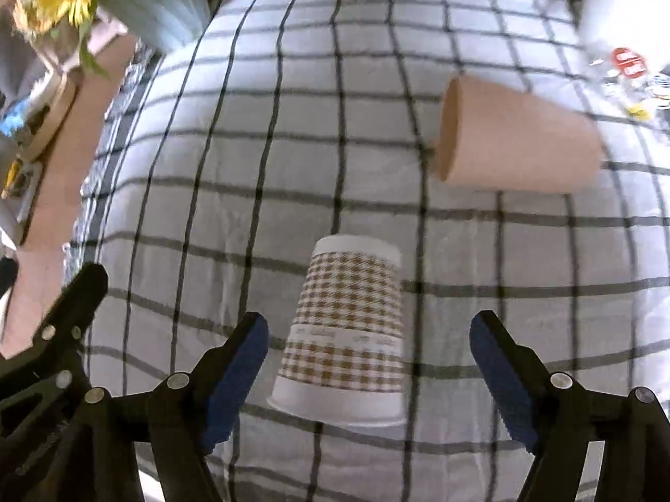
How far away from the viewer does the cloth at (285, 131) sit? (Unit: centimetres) About 24.5 cm.
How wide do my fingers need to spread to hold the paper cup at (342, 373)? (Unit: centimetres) I'd put it at 5.6 cm.
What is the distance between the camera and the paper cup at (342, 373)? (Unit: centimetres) Roughly 13.0 cm.
